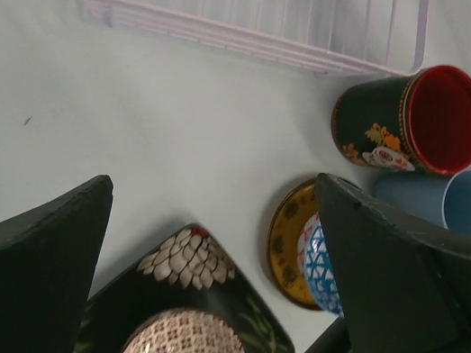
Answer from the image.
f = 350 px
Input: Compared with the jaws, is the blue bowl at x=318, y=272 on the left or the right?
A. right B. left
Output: A
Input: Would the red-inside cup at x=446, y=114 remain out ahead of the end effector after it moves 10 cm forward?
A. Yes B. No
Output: A
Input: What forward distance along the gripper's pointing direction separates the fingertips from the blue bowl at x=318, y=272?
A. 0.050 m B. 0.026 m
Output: B
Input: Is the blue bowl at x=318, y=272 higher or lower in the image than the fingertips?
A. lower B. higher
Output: A
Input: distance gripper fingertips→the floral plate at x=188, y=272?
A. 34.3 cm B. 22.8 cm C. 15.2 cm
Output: B
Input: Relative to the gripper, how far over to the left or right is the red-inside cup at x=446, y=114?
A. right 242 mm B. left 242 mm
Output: A
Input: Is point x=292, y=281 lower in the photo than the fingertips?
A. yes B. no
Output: A
